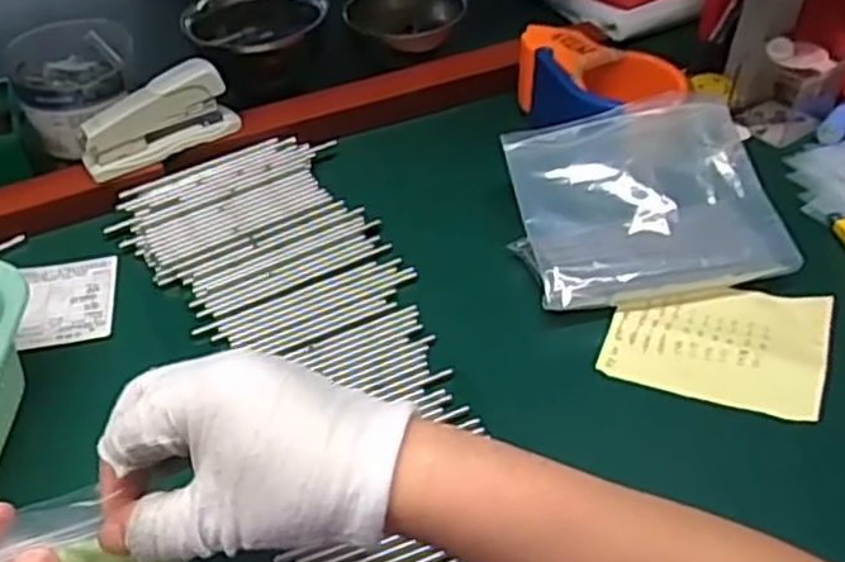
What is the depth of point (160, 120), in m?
0.614
